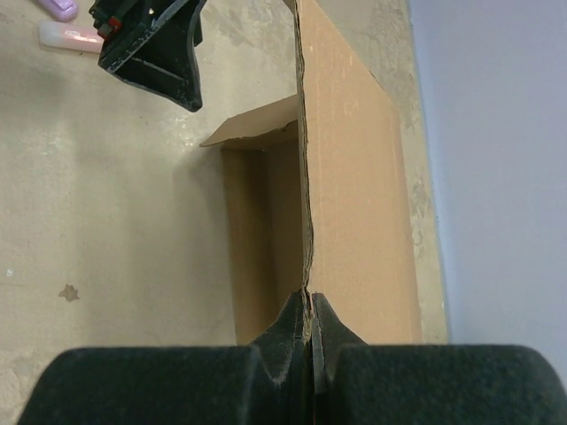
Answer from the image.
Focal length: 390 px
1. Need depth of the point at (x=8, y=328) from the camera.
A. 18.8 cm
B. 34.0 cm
B.
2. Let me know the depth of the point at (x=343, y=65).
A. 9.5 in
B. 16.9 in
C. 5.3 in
A.
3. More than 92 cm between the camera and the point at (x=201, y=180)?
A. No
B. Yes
A.
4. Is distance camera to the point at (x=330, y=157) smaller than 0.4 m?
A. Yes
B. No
A.
